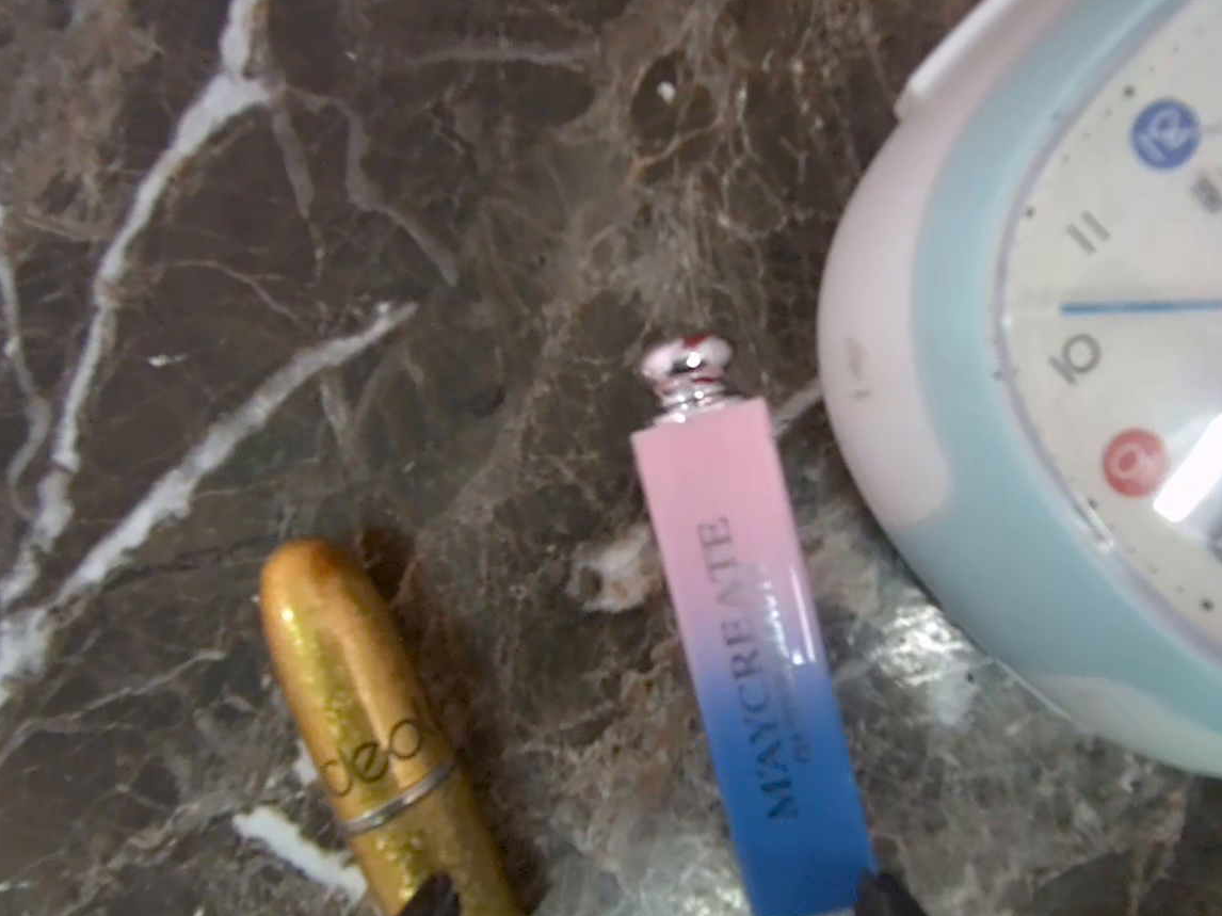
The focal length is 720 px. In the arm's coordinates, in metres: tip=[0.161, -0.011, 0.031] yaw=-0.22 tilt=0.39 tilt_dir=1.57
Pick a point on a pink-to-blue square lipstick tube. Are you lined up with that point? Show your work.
Pink-to-blue square lipstick tube: pixel (749, 675)
Going straight down, the gripper lands at: (672, 757)
Error right in the picture ≈ 0.012 m
Error up in the picture ≈ 0.021 m
Picture right, in the arm's axes = (cos(yaw), sin(yaw)) = (cos(-0.22), sin(-0.22)) = (0.976, -0.218)
Picture up, in the arm's axes = (-sin(yaw), cos(yaw)) = (0.218, 0.976)
Move = error right · picture right + error up · picture up = 0.012 · (0.976, -0.218) + 0.021 · (0.218, 0.976) = (0.016, 0.018) m
Target = tip + move = (0.161, -0.011) + (0.016, 0.018) = (0.177, 0.007) m
Distance to move = √(0.016² + 0.018²) = 0.024 m
Lined up (within 0.02 m)? 0.024 ≥ 0.02, so no
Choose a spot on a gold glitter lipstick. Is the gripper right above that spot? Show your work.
Gold glitter lipstick: pixel (381, 750)
Going straight down, the gripper lands at: (672, 757)
Error right in the picture ≈ -0.044 m
Error up in the picture ≈ 0.007 m
Picture right, in the arm's axes = (cos(yaw), sin(yaw)) = (cos(-0.22), sin(-0.22)) = (0.976, -0.218)
Picture up, in the arm's axes = (-sin(yaw), cos(yaw)) = (0.218, 0.976)
Move = error right · picture right + error up · picture up = -0.044 · (0.976, -0.218) + 0.007 · (0.218, 0.976) = (-0.041, 0.016) m
Target = tip + move = (0.161, -0.011) + (-0.041, 0.016) = (0.120, 0.005) m
Distance to move = √((-0.041)² + 0.016²) = 0.044 m
Lined up (within 0.02 m)? 0.044 ≥ 0.02, so no
